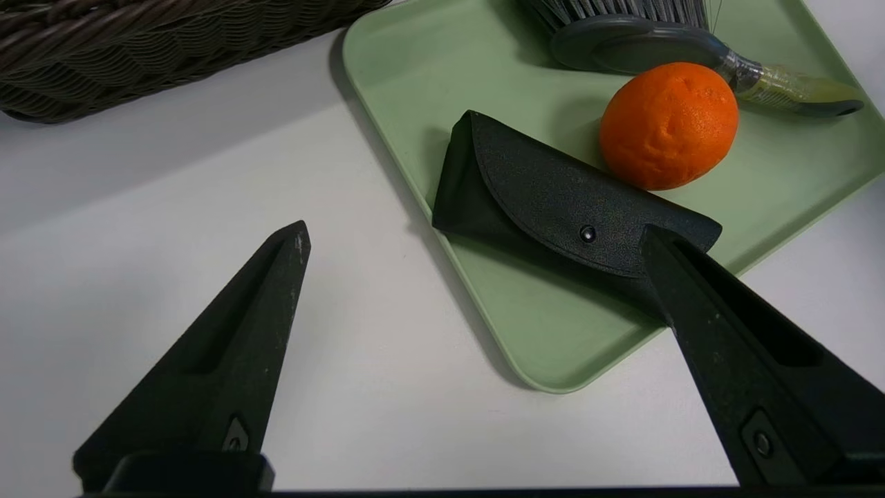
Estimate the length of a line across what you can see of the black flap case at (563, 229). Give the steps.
Physical span: about 6.4 cm
Edges: (546, 268), (593, 167)
Span in pixels = sqrt((593 - 546)^2 + (268 - 167)^2) = 111 px
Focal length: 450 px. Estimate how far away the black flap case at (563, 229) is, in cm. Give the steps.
Depth = focal length * physical span / span in pixels = 450 * 6.4 / 111 = 25.9 cm
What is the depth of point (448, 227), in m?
0.252
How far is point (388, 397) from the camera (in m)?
0.249
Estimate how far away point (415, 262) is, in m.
0.270
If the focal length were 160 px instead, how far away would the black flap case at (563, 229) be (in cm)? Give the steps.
Depth = focal length * physical span / span in pixels = 160 * 6.4 / 111 = 9.2 cm
